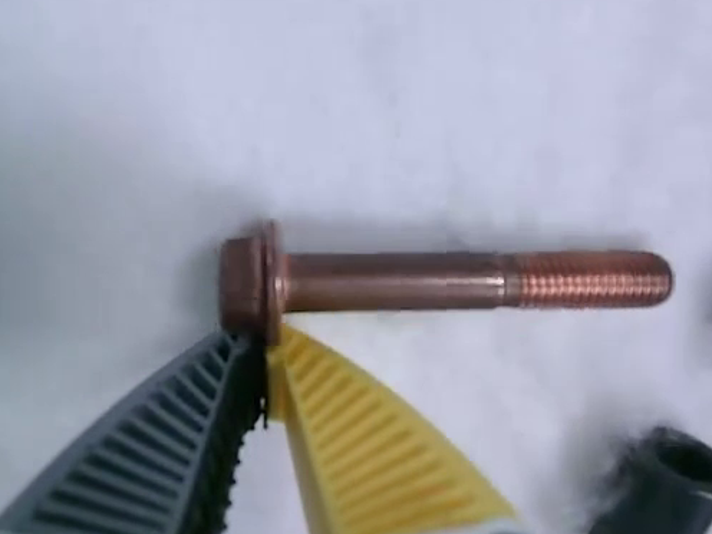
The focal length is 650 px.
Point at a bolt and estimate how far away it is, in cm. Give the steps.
Position in the image: (451, 279)
Edges: (218, 281), (673, 281)
Apparent size = 673 − 218 = 455 px
Real size ≈ 7.8 cm
Distance = focal length × real size ÷ apparent size = 650 × 7.8 ÷ 455 = 11.1 cm
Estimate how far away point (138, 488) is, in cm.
8.5
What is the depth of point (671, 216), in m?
0.111
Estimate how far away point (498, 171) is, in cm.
10.8
